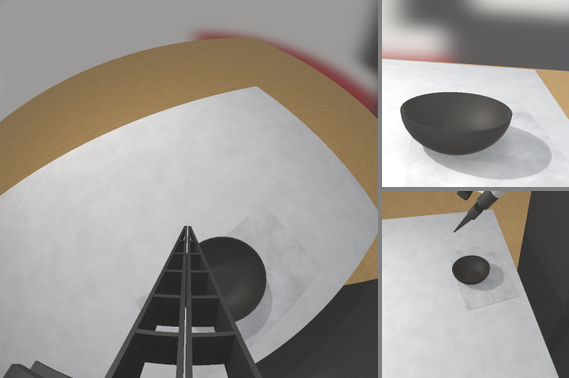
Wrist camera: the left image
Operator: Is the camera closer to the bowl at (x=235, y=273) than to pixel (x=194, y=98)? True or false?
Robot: true
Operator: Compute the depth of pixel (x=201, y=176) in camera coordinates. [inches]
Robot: around 21.0 in
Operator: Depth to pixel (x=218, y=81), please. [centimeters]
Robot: around 237.0 cm
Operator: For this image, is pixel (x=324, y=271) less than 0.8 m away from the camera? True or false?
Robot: true
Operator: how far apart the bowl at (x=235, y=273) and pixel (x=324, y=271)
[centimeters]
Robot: around 26.1 cm
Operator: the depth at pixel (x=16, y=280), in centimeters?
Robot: around 35.7 cm
